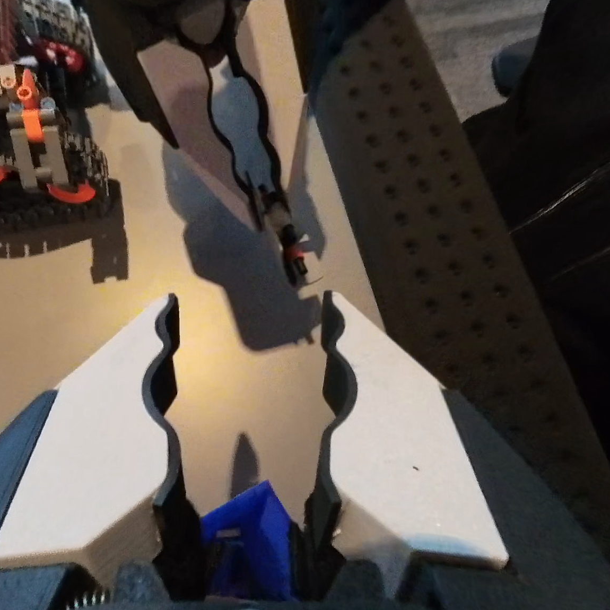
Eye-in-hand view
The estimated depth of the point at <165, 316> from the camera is 115 mm.
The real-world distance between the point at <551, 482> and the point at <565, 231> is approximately 164 mm.
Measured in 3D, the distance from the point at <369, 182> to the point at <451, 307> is 105 mm.
